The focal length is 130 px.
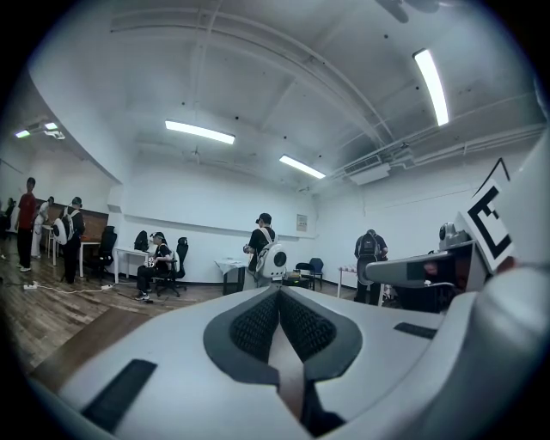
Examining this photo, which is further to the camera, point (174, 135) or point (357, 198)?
point (357, 198)

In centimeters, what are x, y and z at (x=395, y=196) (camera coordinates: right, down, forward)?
(307.2, -64.4, 269.8)

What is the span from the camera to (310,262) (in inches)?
169.46

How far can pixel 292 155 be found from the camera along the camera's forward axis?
339.4 centimetres

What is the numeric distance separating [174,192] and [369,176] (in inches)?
204.60

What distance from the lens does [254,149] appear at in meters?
3.241

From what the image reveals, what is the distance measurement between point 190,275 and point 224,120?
3.829 metres

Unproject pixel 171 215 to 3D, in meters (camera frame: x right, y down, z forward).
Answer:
(-2.768, -0.147, 2.836)

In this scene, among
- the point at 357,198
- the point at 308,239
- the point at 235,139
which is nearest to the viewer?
the point at 235,139

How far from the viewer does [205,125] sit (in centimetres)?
237.0

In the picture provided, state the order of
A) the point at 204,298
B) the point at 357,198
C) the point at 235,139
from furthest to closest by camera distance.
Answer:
the point at 357,198 > the point at 235,139 > the point at 204,298

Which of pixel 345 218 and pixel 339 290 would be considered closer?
pixel 339 290

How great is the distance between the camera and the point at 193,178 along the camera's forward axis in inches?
126.44

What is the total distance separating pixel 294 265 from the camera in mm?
4407

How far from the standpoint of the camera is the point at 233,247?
357.0cm

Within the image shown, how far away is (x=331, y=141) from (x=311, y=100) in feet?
3.814

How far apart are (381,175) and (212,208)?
15.153 ft

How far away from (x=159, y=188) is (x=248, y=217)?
2.666 m

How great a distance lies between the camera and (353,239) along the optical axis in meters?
3.649

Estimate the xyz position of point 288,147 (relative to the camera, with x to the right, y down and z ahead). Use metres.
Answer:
(0.265, -1.912, 3.115)

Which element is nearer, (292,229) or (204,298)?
(204,298)

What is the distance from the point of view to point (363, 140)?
8.327 ft

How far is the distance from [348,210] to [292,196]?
2010 mm
